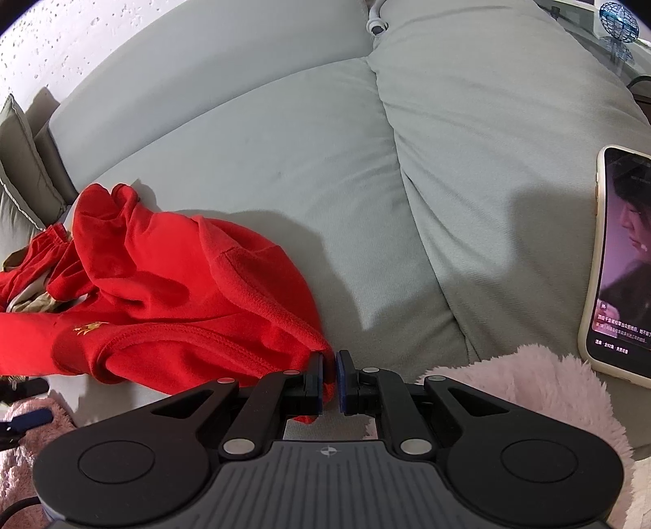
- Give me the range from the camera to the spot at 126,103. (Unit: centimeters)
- 47.3 cm
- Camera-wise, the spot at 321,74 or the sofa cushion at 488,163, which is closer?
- The sofa cushion at 488,163
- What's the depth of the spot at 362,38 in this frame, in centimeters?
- 39.9 cm
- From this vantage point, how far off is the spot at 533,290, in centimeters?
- 16.1 cm
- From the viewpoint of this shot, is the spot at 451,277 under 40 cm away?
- Yep
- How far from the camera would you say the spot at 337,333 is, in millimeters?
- 209 mm
